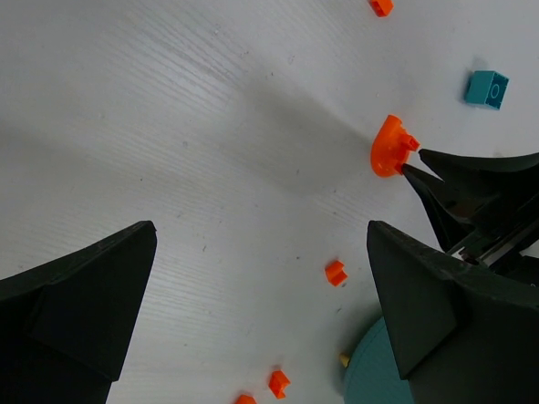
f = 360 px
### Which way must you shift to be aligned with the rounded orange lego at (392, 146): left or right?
right

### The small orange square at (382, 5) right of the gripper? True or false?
true

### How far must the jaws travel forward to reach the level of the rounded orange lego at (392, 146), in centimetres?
13.9 centimetres

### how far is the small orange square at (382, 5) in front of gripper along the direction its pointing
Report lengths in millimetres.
187 millimetres

